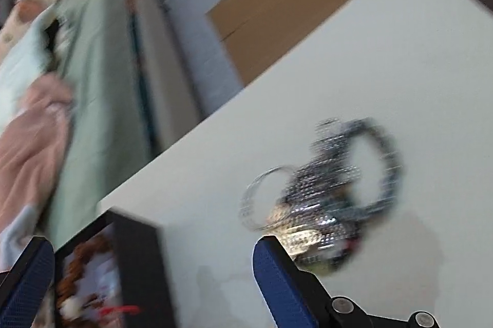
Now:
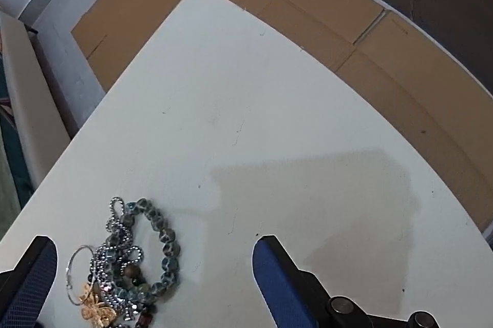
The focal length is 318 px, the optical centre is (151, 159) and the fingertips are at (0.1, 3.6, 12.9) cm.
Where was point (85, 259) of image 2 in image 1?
[277, 181]
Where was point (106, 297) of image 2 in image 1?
[306, 220]
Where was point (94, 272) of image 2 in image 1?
[292, 193]
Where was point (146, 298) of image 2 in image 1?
[362, 218]
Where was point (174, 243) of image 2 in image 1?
[395, 163]
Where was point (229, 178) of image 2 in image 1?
[459, 108]
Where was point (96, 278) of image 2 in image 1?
[296, 199]
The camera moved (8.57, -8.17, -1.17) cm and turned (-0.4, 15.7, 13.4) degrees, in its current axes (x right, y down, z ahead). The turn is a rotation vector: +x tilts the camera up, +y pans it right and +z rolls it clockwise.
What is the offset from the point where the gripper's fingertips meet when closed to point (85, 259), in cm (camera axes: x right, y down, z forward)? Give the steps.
Match in image 1: (277, 181)
Lens distortion: too large to triangulate
Depth by eye ≈ 25.0 cm
Right of the camera ≈ -5.5 cm
Down from the camera ≈ 8.3 cm
Offset = (right, down, depth) − fingertips = (-5.5, 8.3, 25.0) − (0.1, 3.6, 12.9) = (-5.6, 4.7, 12.1) cm
Between the fingers? no
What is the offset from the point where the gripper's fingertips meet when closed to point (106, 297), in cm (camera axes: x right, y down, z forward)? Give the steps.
Match in image 1: (306, 220)
Lens distortion: too large to triangulate
Depth by eye ≈ 21.7 cm
Right of the camera ≈ -3.3 cm
Down from the camera ≈ 10.2 cm
Offset = (right, down, depth) − fingertips = (-3.3, 10.2, 21.7) − (0.1, 3.6, 12.9) = (-3.4, 6.6, 8.8) cm
Between the fingers? no
